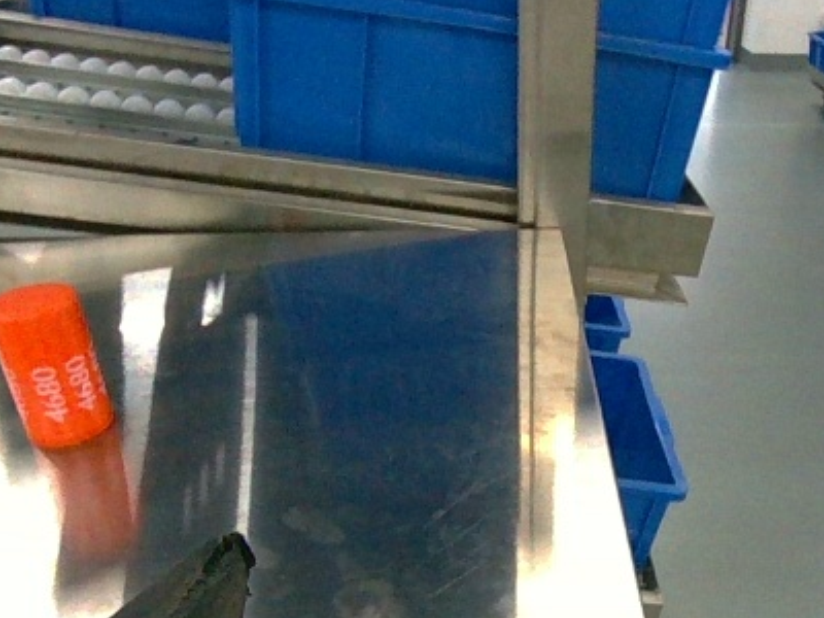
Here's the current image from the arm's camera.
<question>What is the real-world size of the capacitor at its longest (millimeters)? Format: JSON</question>
<answer>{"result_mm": 93}</answer>
<question>What depth would a depth sensor at the camera report for the capacitor (millimeters)? Format: JSON</question>
<answer>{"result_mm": 450}</answer>
